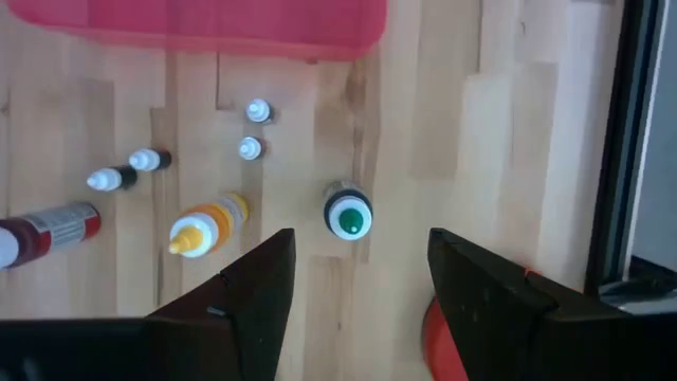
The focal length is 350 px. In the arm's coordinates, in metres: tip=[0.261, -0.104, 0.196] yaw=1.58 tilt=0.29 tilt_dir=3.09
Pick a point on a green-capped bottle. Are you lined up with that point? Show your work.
Green-capped bottle: pixel (347, 215)
Spot straight below the gripper: (350, 207)
Gap right in the picture ≈ -0.002 m
Gap up in the picture ≈ -0.005 m
Picture right, in the arm's axes = (cos(yaw), sin(yaw)) = (cos(1.58), sin(1.58)) = (-0.009, 1.000)
Picture up, in the arm's axes = (-sin(yaw), cos(yaw)) = (-1.000, -0.009)
Move = gap right × picture right + gap up × picture up = -0.002 × (-0.009, 1.000) + (-0.005) × (-1.000, -0.009) = (0.005, -0.002) m
Goal = tip + move = (0.261, -0.104) + (0.005, -0.002) = (0.266, -0.106) m
Distance to move = √(0.005² + (-0.002)²) = 0.005 m
Lined up (within 0.02 m)? 0.005 < 0.02, so yes
